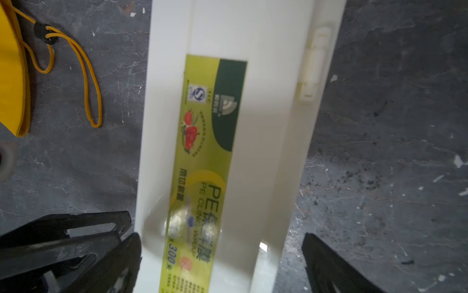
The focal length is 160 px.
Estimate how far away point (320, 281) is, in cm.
8.1
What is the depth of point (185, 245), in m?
0.09
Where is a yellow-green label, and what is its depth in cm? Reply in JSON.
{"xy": [213, 76], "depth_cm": 7.5}
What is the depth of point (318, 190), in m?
0.15
